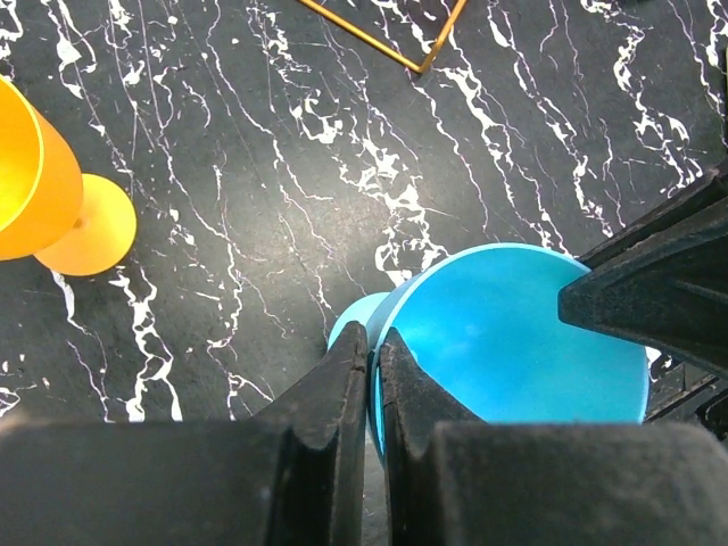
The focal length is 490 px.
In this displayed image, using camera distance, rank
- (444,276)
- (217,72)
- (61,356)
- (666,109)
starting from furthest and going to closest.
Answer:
(666,109) > (217,72) > (61,356) > (444,276)

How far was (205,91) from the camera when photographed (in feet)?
1.265

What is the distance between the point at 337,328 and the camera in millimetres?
380

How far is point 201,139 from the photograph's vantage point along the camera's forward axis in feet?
1.253

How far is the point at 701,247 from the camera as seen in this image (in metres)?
0.112

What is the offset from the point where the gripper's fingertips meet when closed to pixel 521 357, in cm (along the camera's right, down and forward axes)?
(5.2, 1.1, 2.1)

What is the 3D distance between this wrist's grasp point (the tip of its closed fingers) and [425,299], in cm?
2.6

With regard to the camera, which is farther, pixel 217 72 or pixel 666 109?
pixel 666 109

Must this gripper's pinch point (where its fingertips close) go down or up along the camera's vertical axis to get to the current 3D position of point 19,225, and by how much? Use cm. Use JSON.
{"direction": "up", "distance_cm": 3.9}

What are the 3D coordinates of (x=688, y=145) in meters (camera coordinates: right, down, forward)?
(0.310, -0.122, 0.455)

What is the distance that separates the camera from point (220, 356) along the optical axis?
370 millimetres

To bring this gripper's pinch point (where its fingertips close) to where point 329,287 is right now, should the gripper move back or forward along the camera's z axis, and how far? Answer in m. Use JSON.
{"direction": "forward", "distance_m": 0.238}

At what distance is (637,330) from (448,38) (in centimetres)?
36.3

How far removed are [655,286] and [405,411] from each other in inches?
3.31

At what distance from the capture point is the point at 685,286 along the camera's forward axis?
0.119 meters

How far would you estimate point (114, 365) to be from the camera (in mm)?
357

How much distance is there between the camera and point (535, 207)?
422mm

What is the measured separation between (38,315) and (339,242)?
0.221 meters

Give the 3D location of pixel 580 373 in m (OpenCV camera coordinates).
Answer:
(0.070, 0.033, 0.156)

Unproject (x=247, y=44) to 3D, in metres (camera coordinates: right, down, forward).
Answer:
(-0.092, -0.181, 0.395)

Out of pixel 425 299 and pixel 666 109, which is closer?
pixel 425 299

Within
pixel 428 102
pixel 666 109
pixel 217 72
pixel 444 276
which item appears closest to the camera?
pixel 444 276

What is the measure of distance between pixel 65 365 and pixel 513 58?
0.437 meters

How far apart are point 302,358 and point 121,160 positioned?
200 millimetres

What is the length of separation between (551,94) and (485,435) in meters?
0.466

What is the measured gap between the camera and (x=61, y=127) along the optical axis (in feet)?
1.202
